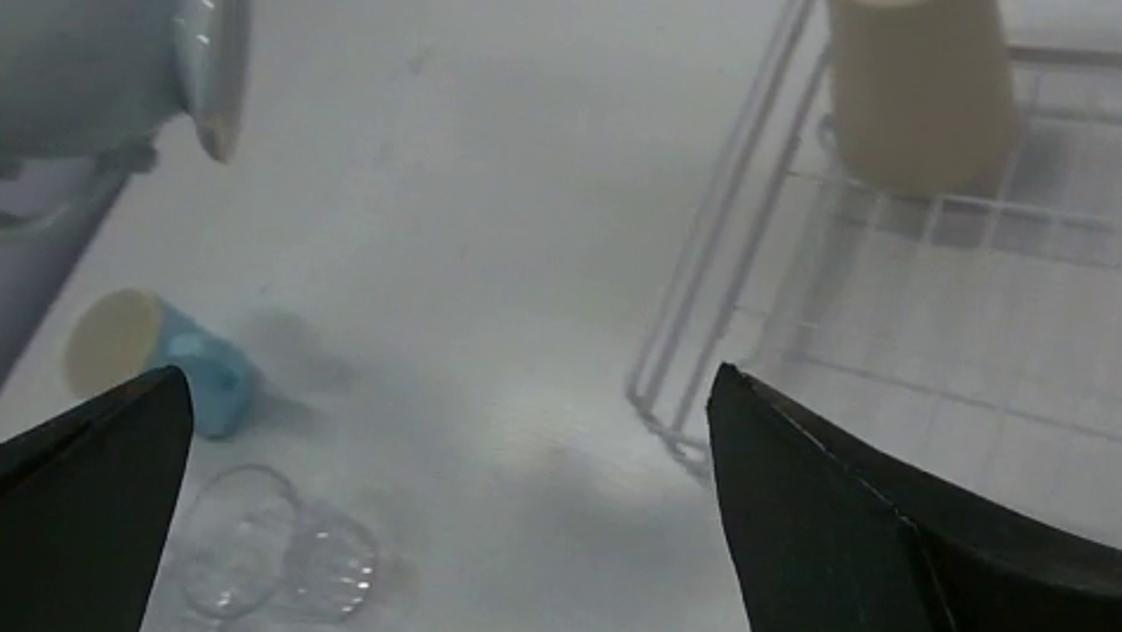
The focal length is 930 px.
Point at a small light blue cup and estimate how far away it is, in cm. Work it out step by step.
Location: (133, 331)
Opposite edges: (74, 331), (253, 389)
Span in the image = √((253 − 74)² + (389 − 331)²) = 188 px
Real span ≈ 12.4 cm
Distance = focal length × real span ÷ span in the image = 930 × 12.4 ÷ 188 = 61.3 cm
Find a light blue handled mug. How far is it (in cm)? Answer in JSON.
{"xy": [1, 29], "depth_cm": 24.5}
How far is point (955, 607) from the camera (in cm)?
7.1
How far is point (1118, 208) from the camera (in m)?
0.464
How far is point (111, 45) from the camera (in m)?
0.259
